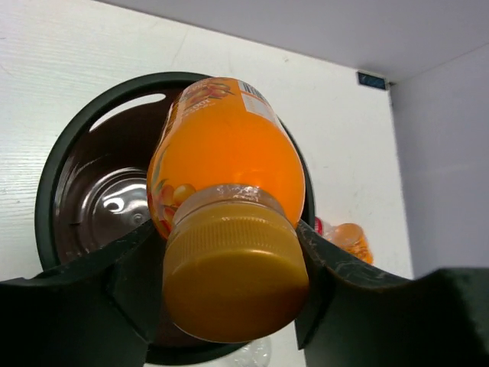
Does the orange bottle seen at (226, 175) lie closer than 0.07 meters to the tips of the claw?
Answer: Yes
